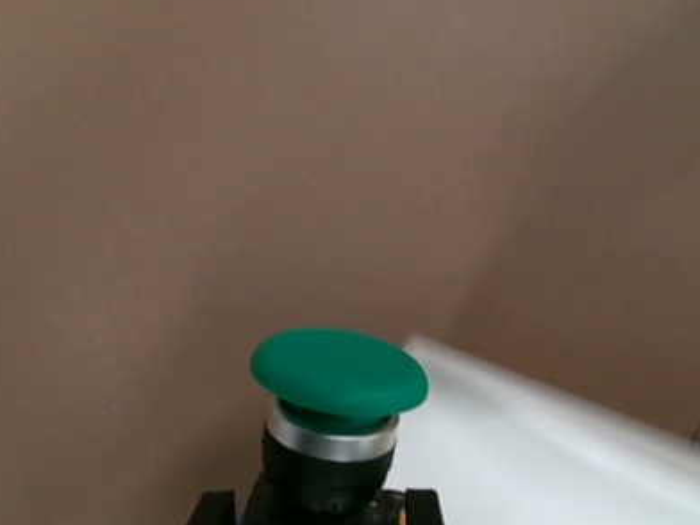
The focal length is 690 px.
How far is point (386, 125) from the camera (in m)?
0.31
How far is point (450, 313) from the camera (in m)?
0.33
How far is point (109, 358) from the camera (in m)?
0.34
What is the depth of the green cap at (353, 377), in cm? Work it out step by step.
True size ≈ 4.0 cm
Opposite edges: (252, 354), (426, 394)
Size in pixels = sqrt((426 - 252)^2 + (394 - 354)^2) = 179 px
Distance from the camera = focal length * true size / size in pixels = 690 * 4.0 / 179 = 15.4 cm
